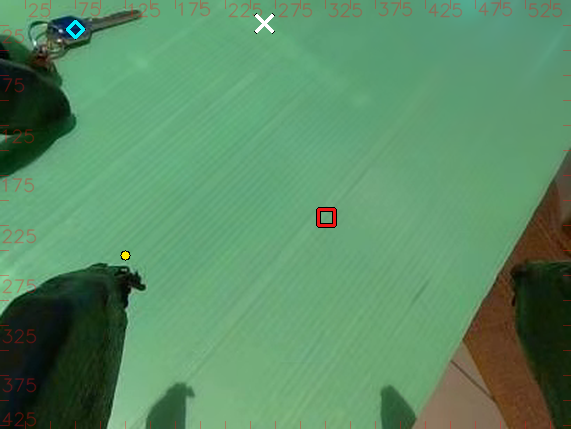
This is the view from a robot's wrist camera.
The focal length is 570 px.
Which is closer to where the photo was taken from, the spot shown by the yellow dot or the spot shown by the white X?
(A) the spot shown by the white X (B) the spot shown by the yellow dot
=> B
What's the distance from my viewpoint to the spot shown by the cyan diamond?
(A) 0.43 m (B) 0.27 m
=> B
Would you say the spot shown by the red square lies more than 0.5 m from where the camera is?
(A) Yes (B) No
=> B
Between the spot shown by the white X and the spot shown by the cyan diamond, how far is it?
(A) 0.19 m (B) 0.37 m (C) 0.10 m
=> C
